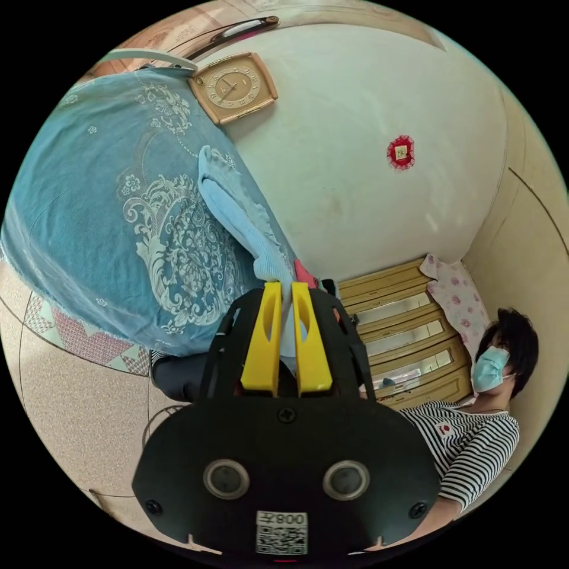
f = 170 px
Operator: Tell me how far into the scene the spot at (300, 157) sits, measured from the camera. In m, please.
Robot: 1.082
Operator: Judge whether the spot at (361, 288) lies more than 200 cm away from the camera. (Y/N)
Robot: Y
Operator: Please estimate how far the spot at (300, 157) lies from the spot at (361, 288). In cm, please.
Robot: 205.2
